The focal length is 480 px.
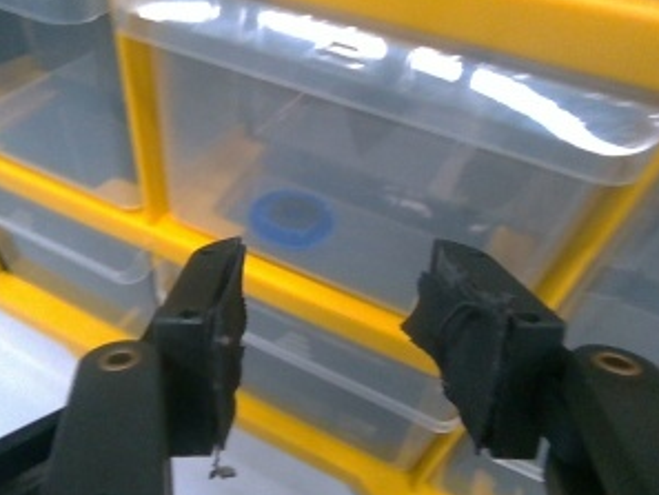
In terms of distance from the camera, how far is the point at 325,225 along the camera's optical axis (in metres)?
0.138

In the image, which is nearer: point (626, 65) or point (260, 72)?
point (626, 65)

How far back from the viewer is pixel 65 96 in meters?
0.146

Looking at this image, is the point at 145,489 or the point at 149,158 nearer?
the point at 145,489

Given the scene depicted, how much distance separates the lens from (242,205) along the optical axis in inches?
5.74

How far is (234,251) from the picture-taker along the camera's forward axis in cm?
10.1

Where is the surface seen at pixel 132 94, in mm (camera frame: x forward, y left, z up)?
(129, 55, 42)

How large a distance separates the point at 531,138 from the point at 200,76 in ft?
0.260

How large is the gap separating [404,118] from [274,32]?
3.3 cm

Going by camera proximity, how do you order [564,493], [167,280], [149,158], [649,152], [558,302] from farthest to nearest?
[167,280], [149,158], [558,302], [649,152], [564,493]

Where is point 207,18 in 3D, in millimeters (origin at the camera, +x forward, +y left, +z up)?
(104, 27, 50)

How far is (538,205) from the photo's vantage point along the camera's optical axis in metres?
0.109

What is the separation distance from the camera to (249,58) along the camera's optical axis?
0.341 feet

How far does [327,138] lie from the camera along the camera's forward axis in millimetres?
120

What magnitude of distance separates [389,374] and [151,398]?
0.344ft

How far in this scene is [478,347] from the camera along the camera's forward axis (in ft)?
0.276

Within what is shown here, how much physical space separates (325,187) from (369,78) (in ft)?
0.120
